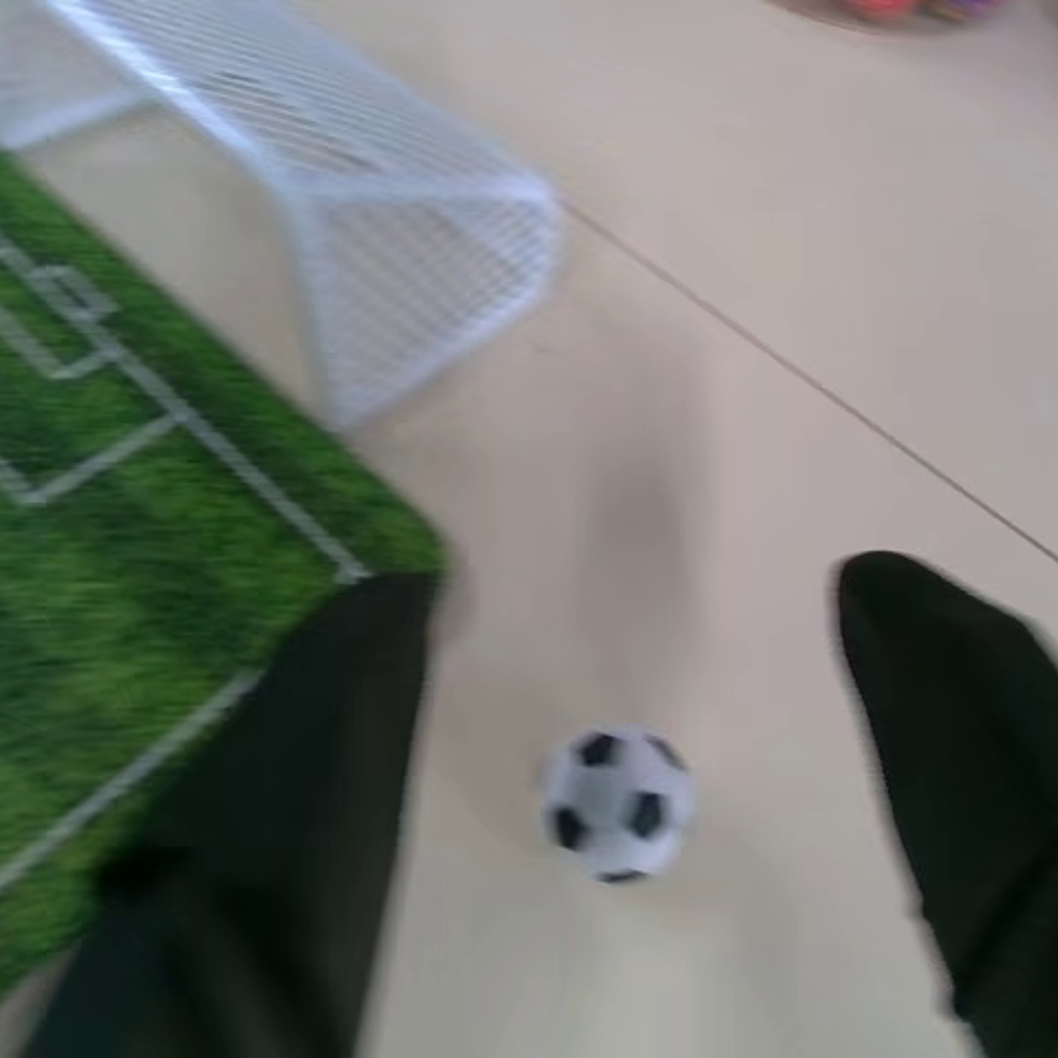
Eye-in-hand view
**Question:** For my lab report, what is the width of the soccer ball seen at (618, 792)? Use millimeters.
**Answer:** 23 millimeters.

